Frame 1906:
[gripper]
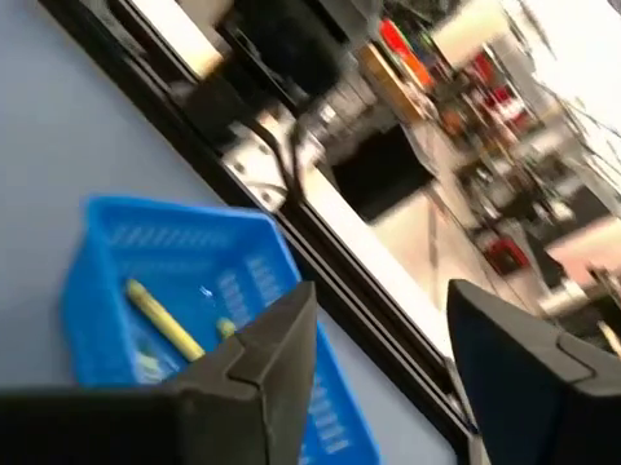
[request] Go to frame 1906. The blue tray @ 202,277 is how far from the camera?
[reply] 0.263 metres
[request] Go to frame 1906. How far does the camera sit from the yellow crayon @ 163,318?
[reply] 0.218 metres
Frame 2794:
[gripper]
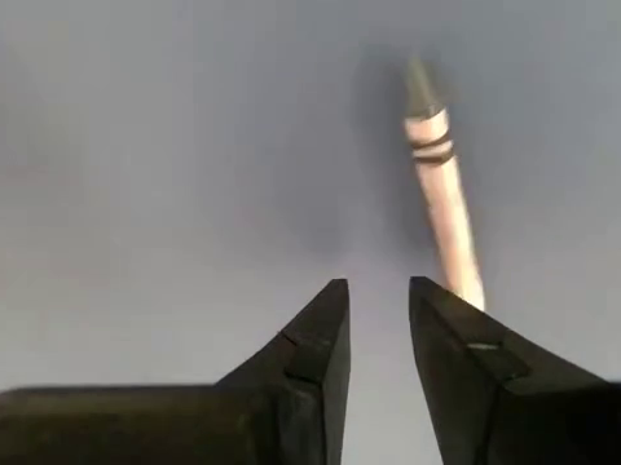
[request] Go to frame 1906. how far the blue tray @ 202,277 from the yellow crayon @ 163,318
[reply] 0.048 metres
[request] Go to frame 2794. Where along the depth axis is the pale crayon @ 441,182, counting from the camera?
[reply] 0.098 metres
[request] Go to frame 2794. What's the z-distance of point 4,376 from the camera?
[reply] 0.148 metres
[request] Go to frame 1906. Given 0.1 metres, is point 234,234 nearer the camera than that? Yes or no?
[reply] no
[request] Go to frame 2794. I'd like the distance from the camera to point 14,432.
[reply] 0.038 metres
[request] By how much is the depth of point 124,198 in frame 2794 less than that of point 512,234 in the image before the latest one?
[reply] 3.528 metres
